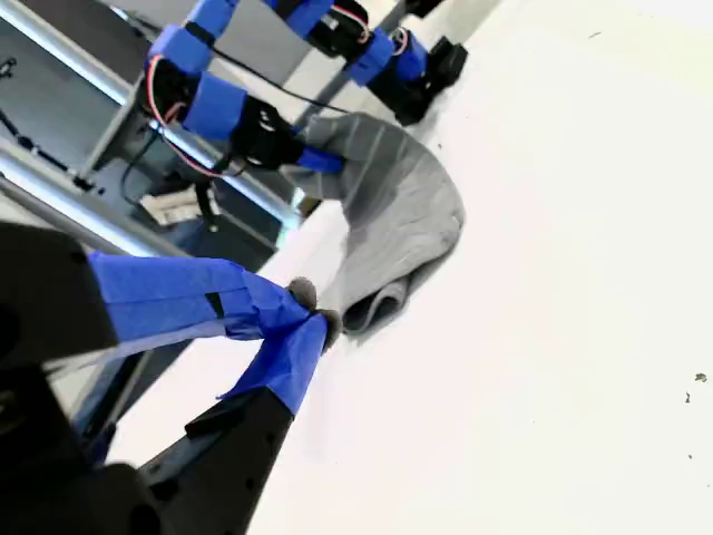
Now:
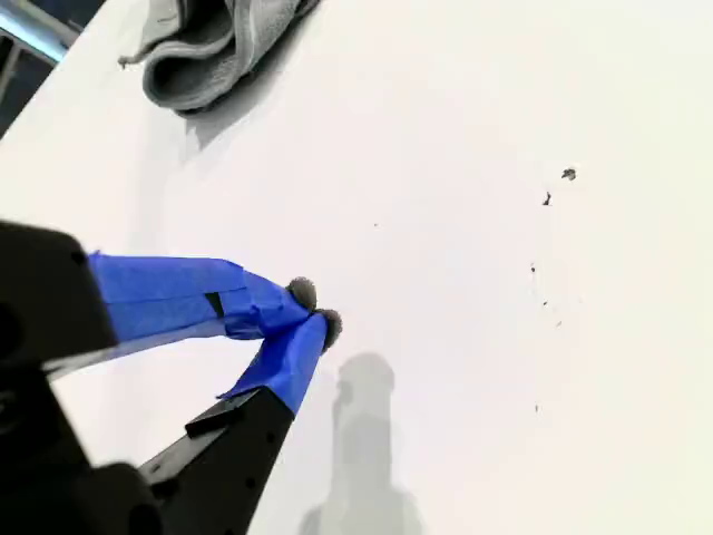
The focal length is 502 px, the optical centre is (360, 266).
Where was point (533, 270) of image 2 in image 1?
[689, 457]
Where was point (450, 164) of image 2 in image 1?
[595, 371]
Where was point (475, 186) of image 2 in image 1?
[621, 389]
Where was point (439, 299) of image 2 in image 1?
[609, 486]
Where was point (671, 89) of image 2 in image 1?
out of view
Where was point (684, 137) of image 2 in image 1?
out of view
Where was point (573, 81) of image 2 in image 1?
[686, 308]
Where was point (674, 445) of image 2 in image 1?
out of view
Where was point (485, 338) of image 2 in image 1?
[658, 518]
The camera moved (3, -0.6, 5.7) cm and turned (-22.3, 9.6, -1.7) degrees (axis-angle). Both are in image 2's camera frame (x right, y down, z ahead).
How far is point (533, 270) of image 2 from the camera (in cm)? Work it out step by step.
Match in image 1: (689, 457)
Lens distortion: small
Without the rotation = (689, 457) rotated by (22.3, -9.6, 1.7) degrees = (561, 253)
Parallax in x = 561 - 533 = 28 px
Pixels from centre = 561 - 360 = 201 px
Depth = (focal length × move right - pixels from centre × move ahead) / parallax = (502 × 3 - 201 × 5.7) / 28 = (1506 - 1145.7) / 28 = 360.3 / 28 = 12.9 cm
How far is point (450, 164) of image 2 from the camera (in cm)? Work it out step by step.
Match in image 1: (595, 371)
Lens distortion: small
Without the rotation = (595, 371) rotated by (22.3, -9.6, 1.7) degrees = (497, 178)
Parallax in x = 497 - 450 = 47 px
Pixels from centre = 497 - 360 = 137 px
Depth = (focal length × move right - pixels from centre × move ahead) / parallax = (502 × 3 - 137 × 5.7) / 47 = (1506 - 780.9) / 47 = 725.1 / 47 = 15.4 cm
